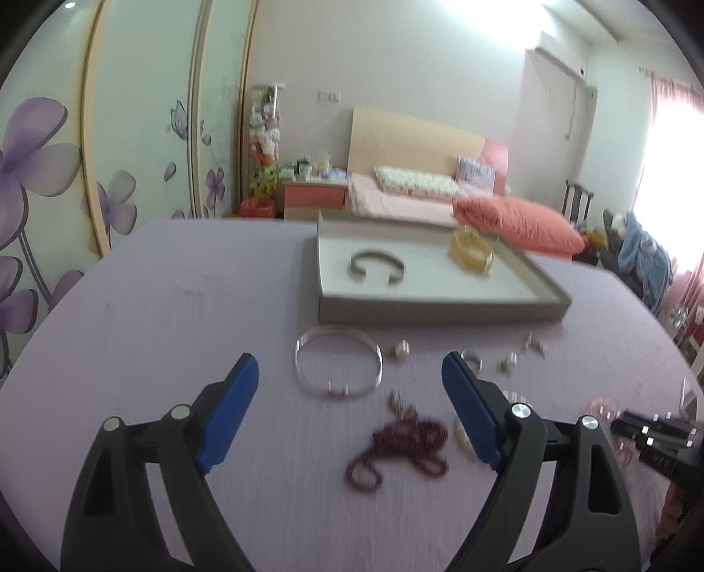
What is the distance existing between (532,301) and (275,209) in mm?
1938

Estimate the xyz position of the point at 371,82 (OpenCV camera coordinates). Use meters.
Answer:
(0.162, -1.630, 1.703)

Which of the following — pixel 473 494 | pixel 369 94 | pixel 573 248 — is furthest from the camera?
pixel 369 94

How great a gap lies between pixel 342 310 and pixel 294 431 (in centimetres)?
10.9

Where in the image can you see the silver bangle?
(338,367)

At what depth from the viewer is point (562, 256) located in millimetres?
1199

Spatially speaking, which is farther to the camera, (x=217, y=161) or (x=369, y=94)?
(x=369, y=94)

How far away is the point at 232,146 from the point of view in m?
1.70

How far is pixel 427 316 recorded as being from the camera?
244 millimetres

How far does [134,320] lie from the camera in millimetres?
204

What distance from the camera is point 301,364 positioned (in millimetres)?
202

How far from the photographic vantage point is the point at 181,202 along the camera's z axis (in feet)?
3.70

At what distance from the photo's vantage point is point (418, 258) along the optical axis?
1.226 ft

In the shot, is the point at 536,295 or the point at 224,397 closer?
the point at 224,397

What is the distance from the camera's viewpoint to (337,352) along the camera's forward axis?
218 millimetres

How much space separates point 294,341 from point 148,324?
0.15 m

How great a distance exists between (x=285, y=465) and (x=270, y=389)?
5.9 centimetres

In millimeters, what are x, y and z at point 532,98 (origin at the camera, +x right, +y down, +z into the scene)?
(1804, -1880, 1724)
